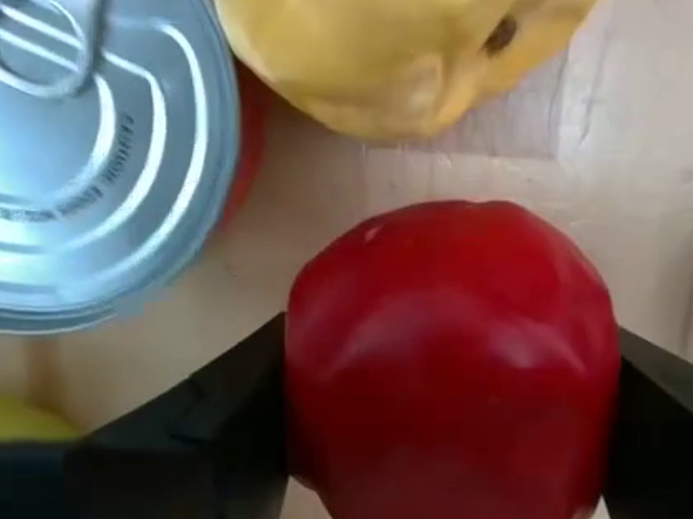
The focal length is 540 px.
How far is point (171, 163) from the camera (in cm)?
10.1
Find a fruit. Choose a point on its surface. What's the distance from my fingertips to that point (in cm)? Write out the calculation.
Where the fingertips would meet: at (435, 336), depth: about 10.9 cm
Fruit: at (451, 352), depth: about 7.0 cm
Forward = object depth - fingertip depth = 7.0 - 10.9 = -3.9 cm
Right of the fingertips: about -0.2 cm
Down from the fingertips: about -0.5 cm
Distance = sqrt(forward^2 + right^2 + down^2) = sqrt((-3.9)^2 + (-0.2)^2 + (-0.5)^2) = 3.9 cm
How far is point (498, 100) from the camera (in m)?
0.130
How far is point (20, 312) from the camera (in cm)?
10.6
